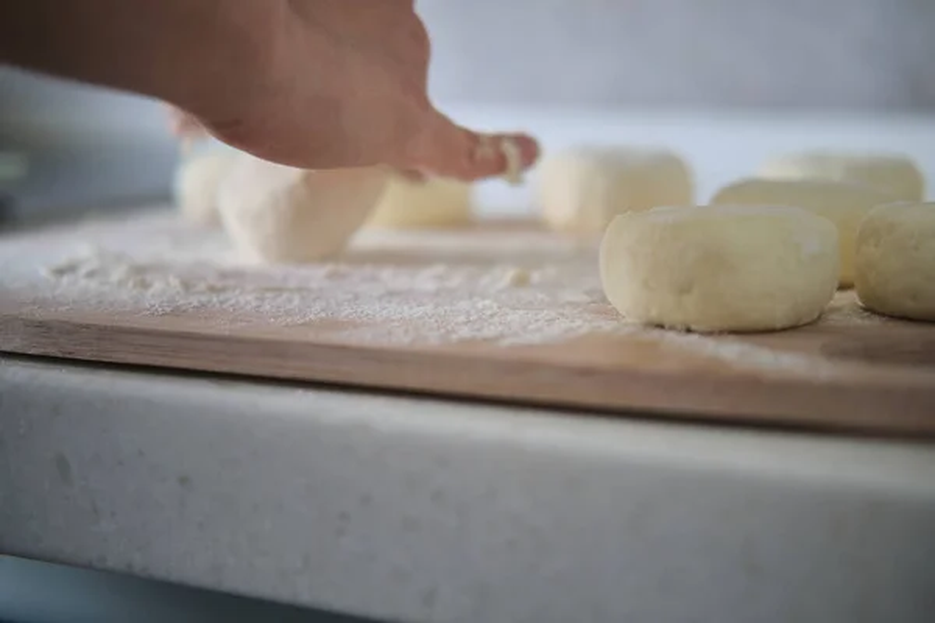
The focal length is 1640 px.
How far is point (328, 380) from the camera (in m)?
0.50
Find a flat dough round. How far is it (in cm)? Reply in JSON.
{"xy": [719, 268], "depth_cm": 51.5}
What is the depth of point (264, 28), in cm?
50.1
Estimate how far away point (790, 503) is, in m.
0.45
